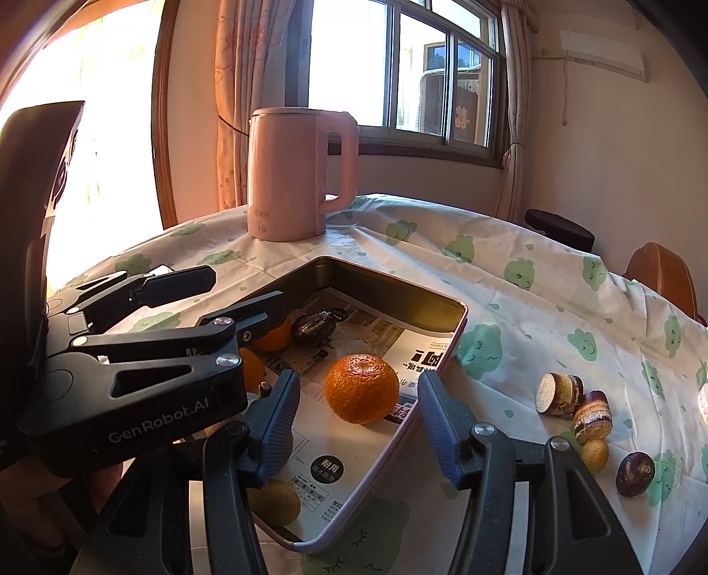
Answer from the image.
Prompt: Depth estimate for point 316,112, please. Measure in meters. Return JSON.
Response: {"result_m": 0.317}

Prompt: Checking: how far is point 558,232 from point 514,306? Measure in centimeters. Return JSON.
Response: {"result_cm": 175.9}

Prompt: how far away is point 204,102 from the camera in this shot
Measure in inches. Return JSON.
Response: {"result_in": 26.0}

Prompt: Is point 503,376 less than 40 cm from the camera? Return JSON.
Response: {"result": true}

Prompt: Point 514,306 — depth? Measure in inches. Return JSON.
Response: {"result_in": 11.0}

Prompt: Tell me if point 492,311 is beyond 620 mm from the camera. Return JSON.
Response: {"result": false}

